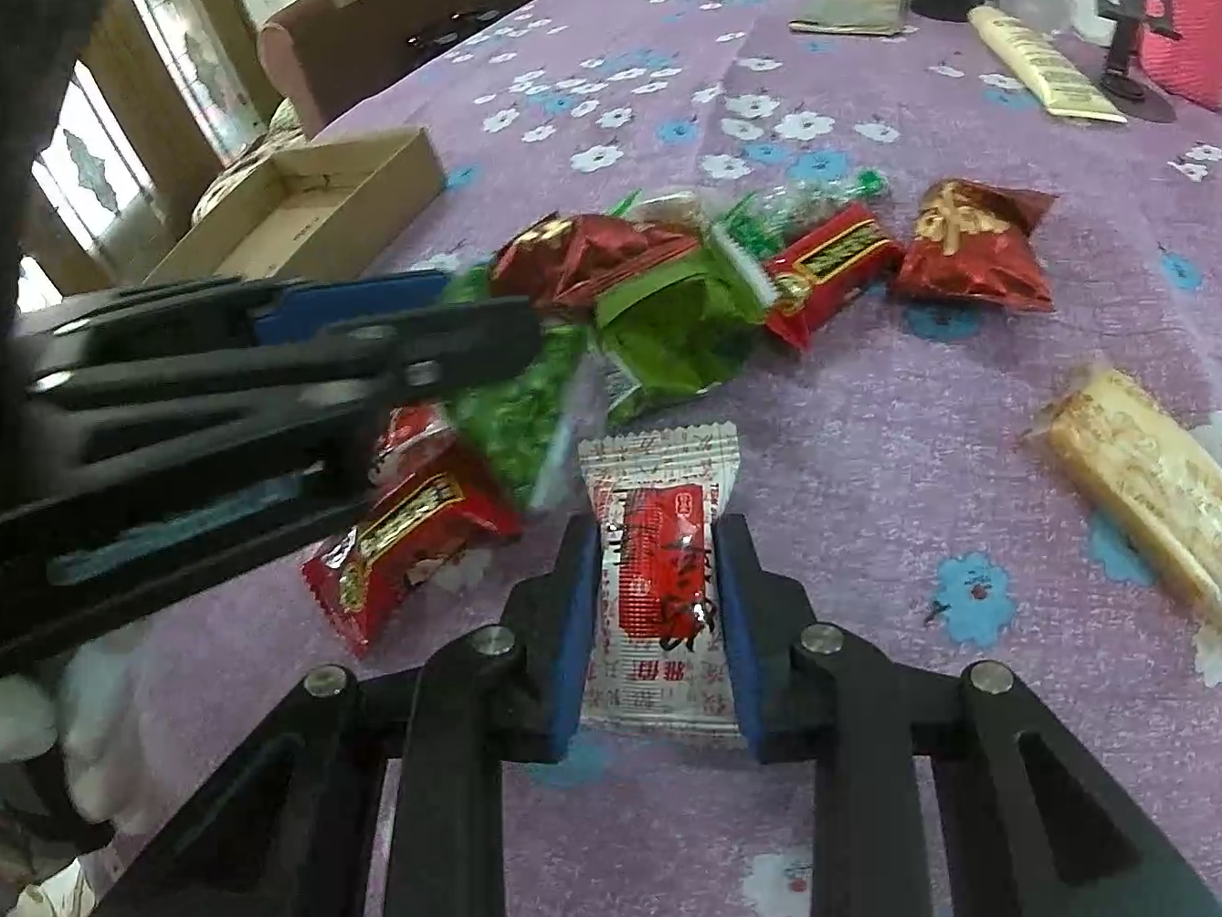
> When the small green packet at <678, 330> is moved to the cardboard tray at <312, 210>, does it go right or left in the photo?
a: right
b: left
b: left
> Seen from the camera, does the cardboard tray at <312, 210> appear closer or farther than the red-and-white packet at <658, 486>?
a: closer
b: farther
b: farther
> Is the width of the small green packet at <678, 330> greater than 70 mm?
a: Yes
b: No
b: No
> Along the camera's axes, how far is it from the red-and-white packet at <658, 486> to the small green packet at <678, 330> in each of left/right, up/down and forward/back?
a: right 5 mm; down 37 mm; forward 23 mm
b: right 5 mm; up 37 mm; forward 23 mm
b: right 5 mm; up 37 mm; forward 23 mm
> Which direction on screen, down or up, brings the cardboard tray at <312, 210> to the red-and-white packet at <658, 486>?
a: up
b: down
b: down
